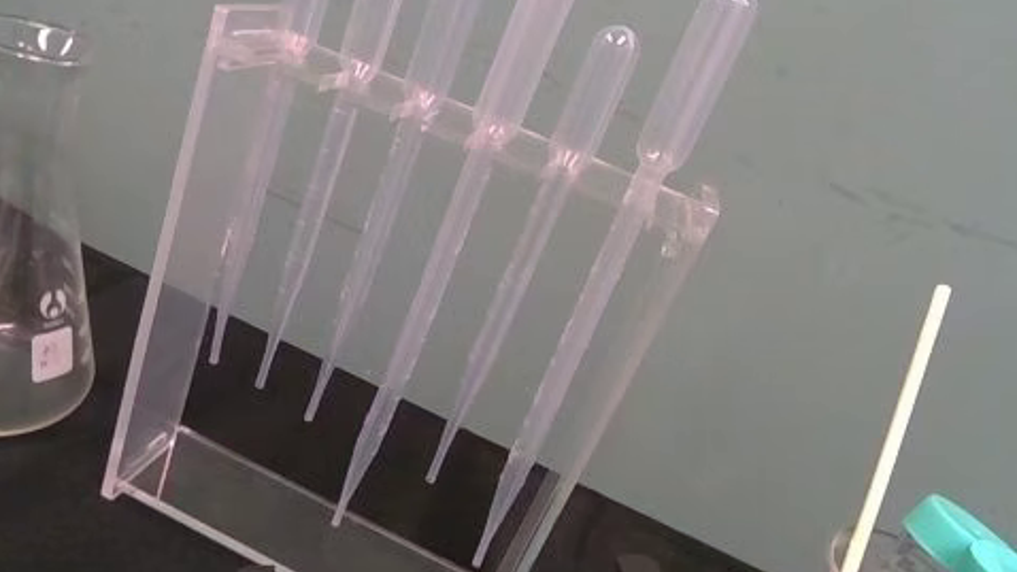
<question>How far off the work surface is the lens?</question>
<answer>23.4 centimetres.</answer>
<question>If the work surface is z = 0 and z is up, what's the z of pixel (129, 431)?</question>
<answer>3.1 centimetres.</answer>
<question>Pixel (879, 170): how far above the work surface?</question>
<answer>16.9 centimetres.</answer>
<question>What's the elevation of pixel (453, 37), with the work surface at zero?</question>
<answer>20.1 centimetres.</answer>
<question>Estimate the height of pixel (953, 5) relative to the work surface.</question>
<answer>27.8 centimetres.</answer>
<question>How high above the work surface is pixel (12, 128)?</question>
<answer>12.0 centimetres.</answer>
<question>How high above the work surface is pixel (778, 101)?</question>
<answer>18.7 centimetres.</answer>
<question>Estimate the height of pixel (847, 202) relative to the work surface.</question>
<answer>14.2 centimetres.</answer>
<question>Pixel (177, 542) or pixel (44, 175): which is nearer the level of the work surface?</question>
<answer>Pixel (177, 542).</answer>
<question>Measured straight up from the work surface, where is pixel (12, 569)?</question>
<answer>0.0 centimetres.</answer>
